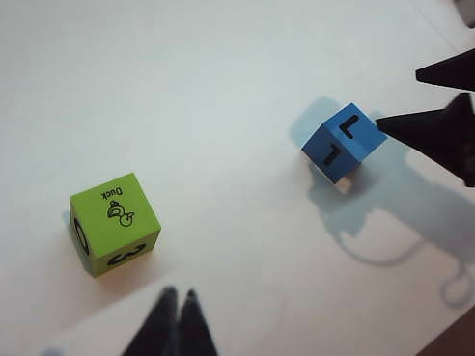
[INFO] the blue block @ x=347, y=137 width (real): 4.9 centimetres
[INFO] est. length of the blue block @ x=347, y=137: 7.0 centimetres
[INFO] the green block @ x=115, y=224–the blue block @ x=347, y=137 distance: 23.1 centimetres
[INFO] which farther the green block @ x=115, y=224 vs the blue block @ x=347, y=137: the blue block
